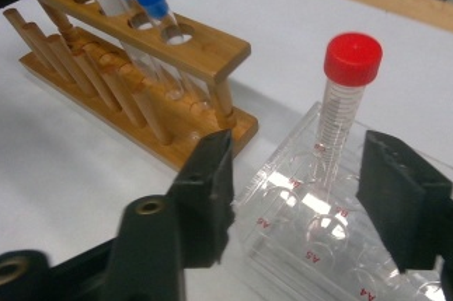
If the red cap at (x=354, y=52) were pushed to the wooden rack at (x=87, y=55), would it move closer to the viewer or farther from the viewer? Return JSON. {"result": "farther"}
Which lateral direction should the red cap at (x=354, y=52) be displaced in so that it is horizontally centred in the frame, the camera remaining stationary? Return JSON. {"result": "left"}
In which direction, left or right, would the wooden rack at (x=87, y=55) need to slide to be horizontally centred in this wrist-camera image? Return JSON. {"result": "right"}
